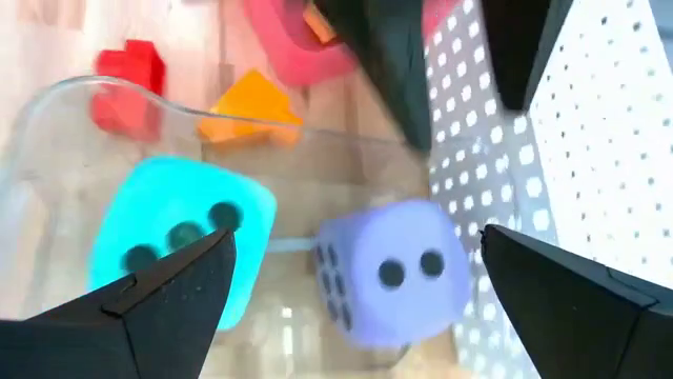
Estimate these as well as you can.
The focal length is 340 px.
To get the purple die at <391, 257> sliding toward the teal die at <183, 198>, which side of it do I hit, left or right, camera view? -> Right.
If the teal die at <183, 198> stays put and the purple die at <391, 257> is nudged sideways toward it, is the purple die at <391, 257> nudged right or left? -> Left.
